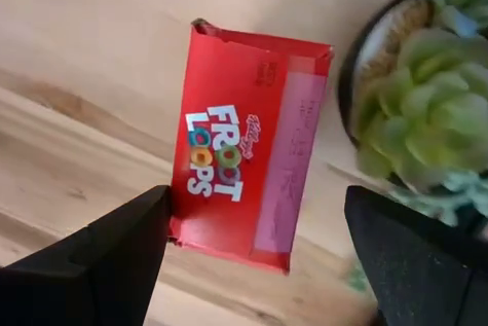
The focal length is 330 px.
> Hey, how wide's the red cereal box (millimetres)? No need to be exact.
Close to 41 millimeters.
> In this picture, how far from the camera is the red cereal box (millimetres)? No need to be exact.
About 98 millimeters from the camera.
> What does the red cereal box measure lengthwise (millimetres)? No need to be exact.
I'd put the red cereal box at 70 millimeters.
